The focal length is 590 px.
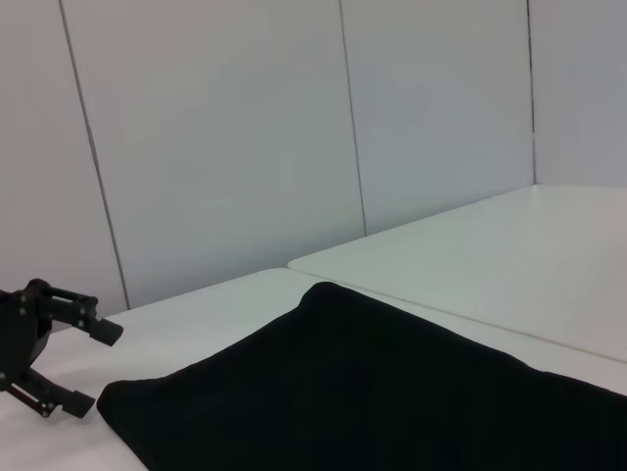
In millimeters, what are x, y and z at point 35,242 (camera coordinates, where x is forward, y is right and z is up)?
(739, -350, -7)

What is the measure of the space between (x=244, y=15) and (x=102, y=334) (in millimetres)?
520

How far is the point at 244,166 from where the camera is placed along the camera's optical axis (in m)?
0.855

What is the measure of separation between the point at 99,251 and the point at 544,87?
2.636 ft

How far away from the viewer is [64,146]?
0.737 metres

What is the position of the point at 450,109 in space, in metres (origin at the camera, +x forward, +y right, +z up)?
(1.018, 0.224, 0.218)

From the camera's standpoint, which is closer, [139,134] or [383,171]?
[139,134]

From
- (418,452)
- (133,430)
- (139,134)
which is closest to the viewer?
(418,452)

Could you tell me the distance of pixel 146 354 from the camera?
0.594 meters

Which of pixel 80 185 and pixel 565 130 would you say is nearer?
pixel 80 185

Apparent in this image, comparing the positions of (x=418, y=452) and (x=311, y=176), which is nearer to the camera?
(x=418, y=452)

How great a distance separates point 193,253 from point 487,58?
607 millimetres

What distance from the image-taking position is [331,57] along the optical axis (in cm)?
89.1

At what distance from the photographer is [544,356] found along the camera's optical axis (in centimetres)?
47.2

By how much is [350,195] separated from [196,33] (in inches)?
13.19

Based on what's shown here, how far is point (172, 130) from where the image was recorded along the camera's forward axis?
798 millimetres

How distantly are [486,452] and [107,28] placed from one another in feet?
2.134

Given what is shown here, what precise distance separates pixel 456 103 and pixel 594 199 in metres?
0.275

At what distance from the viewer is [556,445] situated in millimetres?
354

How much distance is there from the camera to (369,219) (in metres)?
0.980

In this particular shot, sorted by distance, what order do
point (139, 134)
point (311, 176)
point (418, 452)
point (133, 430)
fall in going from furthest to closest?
point (311, 176) → point (139, 134) → point (133, 430) → point (418, 452)

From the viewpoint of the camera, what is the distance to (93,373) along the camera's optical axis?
56.8 centimetres

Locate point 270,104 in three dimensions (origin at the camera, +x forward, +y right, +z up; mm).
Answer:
(858, -70, 191)
